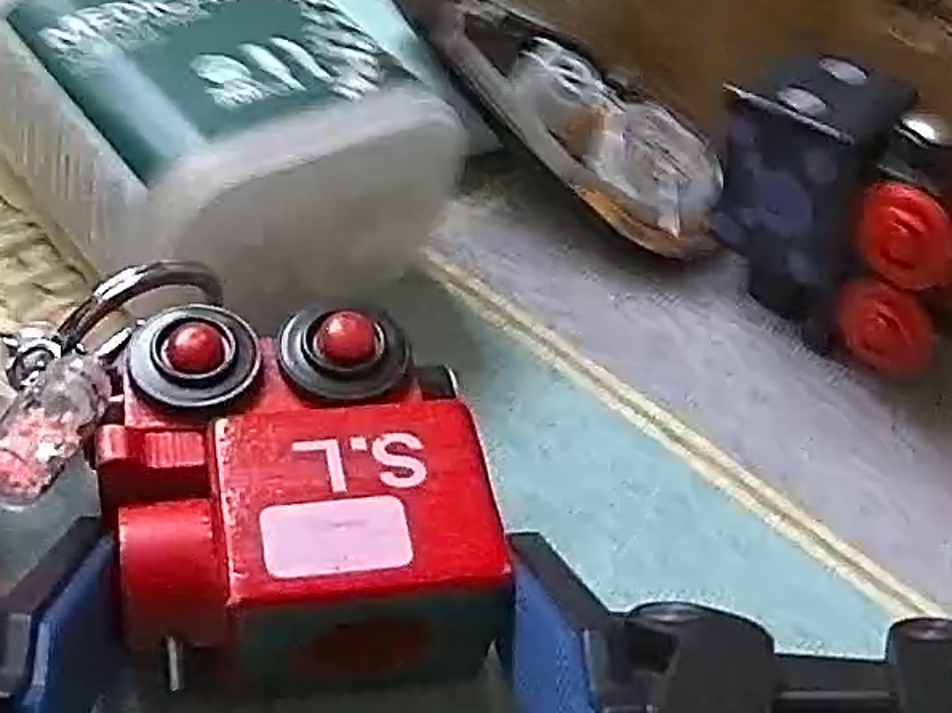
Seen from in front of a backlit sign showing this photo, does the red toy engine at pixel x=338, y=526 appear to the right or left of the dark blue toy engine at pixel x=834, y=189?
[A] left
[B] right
A
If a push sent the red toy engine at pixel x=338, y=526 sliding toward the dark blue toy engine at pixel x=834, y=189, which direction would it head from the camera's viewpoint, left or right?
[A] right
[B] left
A
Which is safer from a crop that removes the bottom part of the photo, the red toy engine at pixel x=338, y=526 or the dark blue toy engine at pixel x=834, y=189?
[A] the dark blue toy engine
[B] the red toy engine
A
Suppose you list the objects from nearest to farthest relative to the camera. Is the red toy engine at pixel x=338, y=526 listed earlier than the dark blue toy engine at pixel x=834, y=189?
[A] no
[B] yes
B
